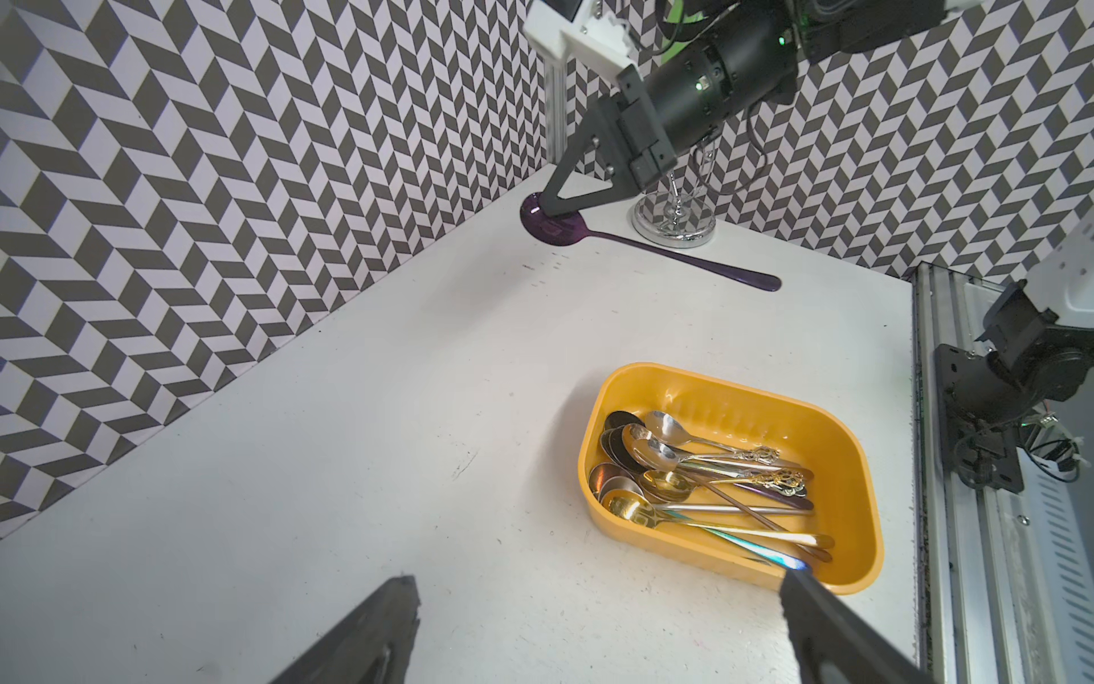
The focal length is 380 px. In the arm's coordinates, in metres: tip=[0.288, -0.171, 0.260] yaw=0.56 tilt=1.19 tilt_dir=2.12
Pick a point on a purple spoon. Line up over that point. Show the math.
Purple spoon: at (560, 231)
Where the gripper would land: (566, 675)
Error right in the image ≈ -0.006 m
Error up in the image ≈ 0.263 m
Image right, in the arm's axes = (cos(yaw), sin(yaw)) = (cos(0.56), sin(0.56)) = (0.847, 0.531)
Image up, in the arm's axes = (-sin(yaw), cos(yaw)) = (-0.531, 0.847)
Move = error right × image right + error up × image up = -0.006 × (0.847, 0.531) + 0.263 × (-0.531, 0.847) = (-0.145, 0.220) m
New position = tip + move = (0.288, -0.171) + (-0.145, 0.220) = (0.143, 0.049) m
Distance to move = √((-0.145)² + 0.220²) = 0.263 m
Lined up before moving (within 0.02 m)? 0.263 ≥ 0.02, so no
